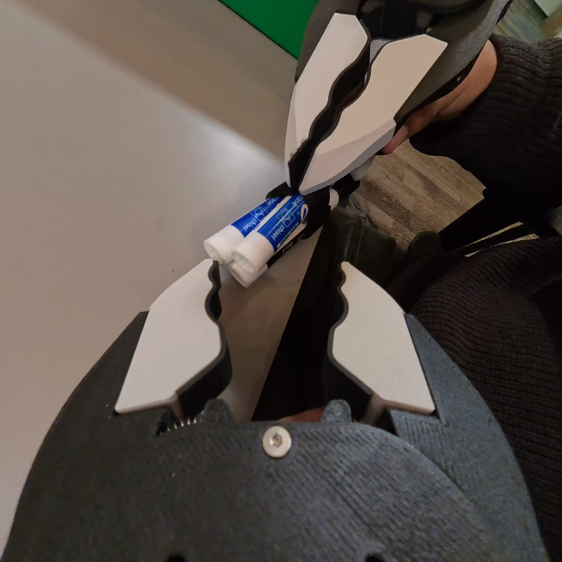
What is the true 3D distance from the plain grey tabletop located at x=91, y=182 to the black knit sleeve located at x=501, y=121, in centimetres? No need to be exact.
32 cm
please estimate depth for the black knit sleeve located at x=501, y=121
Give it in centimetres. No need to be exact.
20 cm
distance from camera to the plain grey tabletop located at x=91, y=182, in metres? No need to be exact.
0.15 m
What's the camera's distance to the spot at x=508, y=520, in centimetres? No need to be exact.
4 cm
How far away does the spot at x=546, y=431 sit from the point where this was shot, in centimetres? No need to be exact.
14 cm
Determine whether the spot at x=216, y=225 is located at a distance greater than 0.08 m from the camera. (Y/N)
Y
